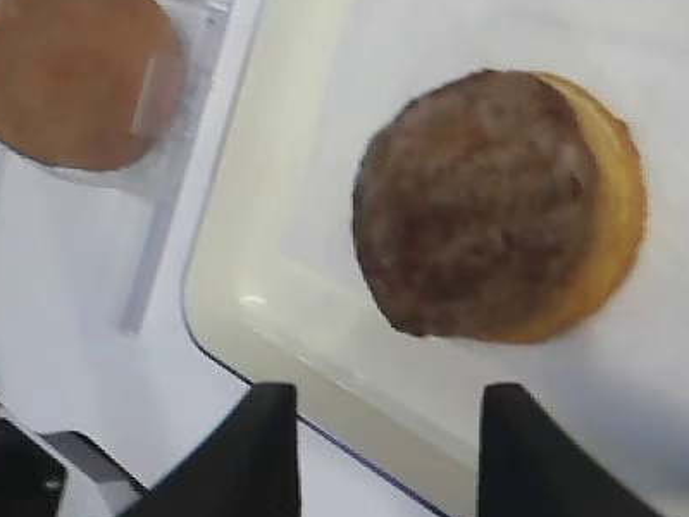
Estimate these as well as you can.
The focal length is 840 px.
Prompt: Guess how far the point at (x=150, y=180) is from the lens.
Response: I'd say 42.5 cm.

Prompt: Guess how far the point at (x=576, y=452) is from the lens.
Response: I'd say 9.5 cm.

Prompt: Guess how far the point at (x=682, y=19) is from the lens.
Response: I'd say 26.1 cm.

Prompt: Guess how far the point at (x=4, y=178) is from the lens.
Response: I'd say 53.2 cm.

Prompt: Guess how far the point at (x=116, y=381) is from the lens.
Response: I'd say 45.3 cm.

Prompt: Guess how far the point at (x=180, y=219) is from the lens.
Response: I'd say 41.7 cm.

